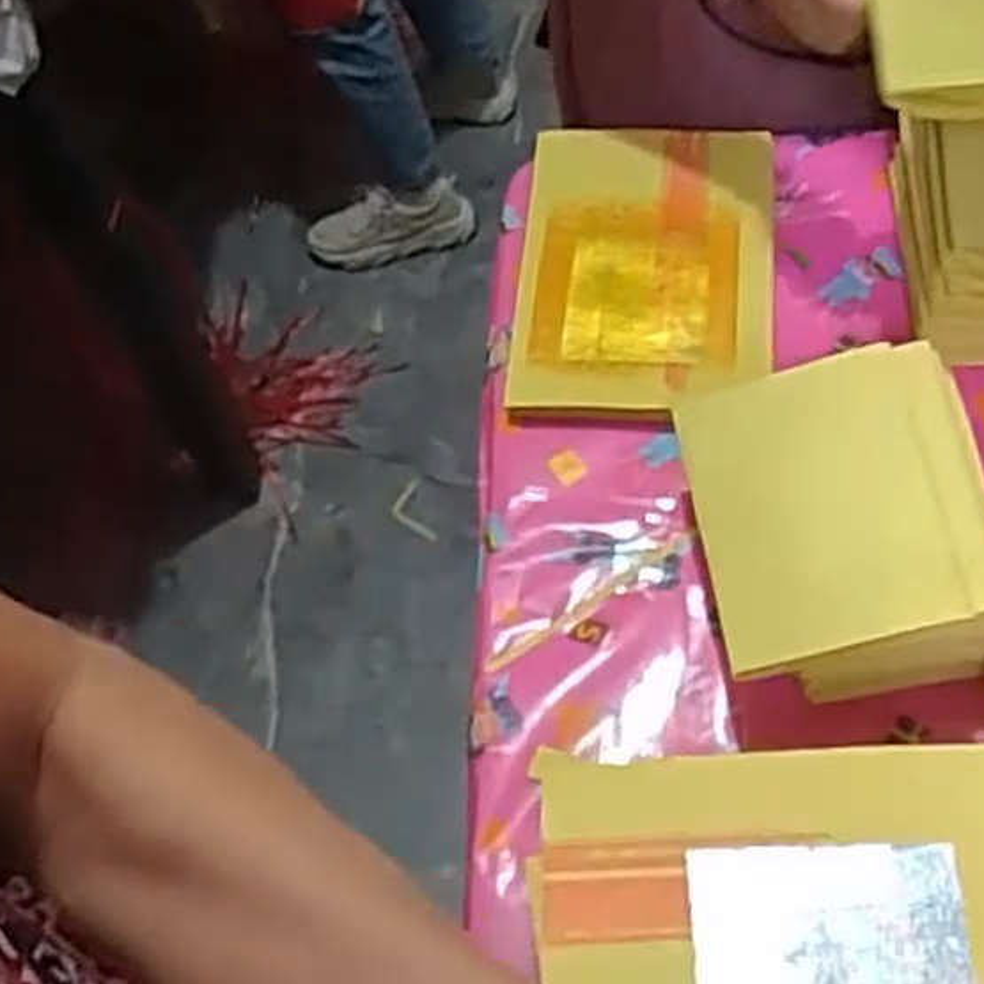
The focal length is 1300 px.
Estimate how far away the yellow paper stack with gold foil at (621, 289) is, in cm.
83.1
